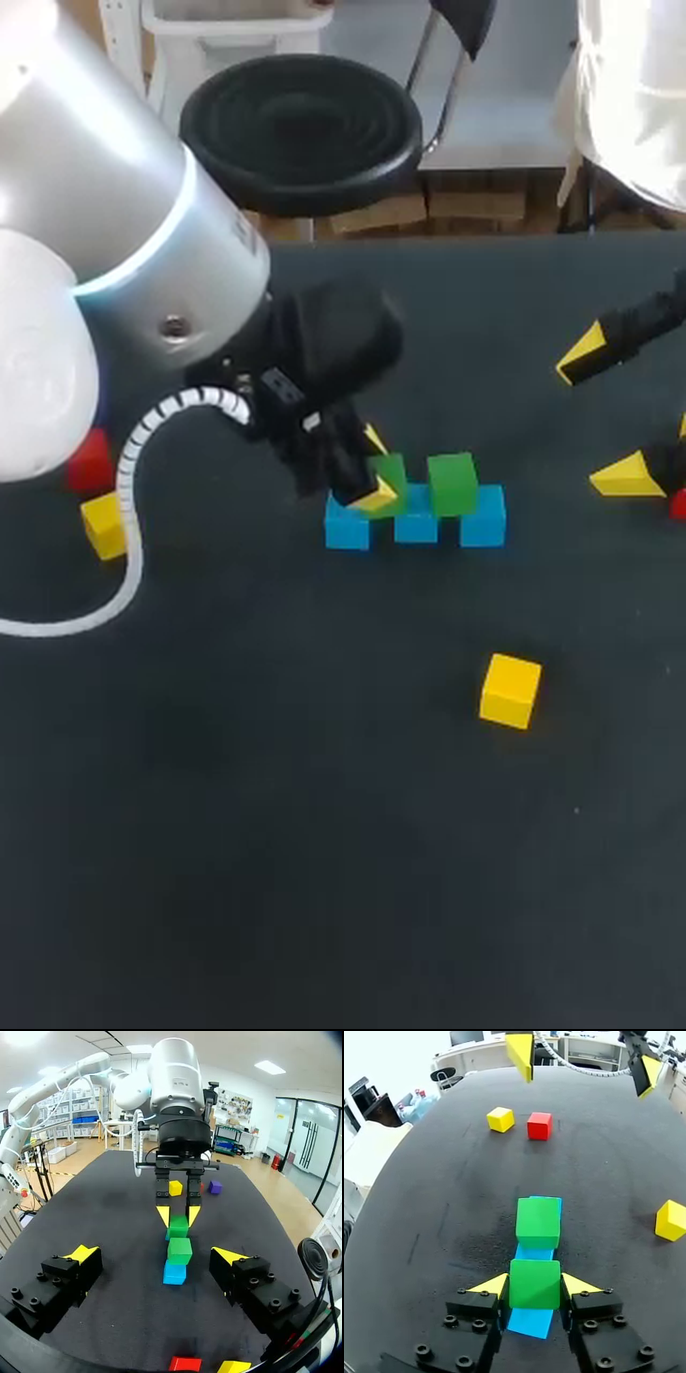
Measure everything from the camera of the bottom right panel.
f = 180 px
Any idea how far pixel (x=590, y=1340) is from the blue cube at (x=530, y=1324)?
approx. 7.8 cm
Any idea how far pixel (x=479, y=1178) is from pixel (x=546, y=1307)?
approx. 18.2 cm
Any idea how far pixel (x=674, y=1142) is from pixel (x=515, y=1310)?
approx. 37.5 cm
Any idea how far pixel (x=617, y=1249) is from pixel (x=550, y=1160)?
approx. 14.2 cm
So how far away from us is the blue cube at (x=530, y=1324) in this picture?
approx. 11.1 cm
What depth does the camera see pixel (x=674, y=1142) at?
approx. 22.6 cm
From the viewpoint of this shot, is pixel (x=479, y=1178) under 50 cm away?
yes
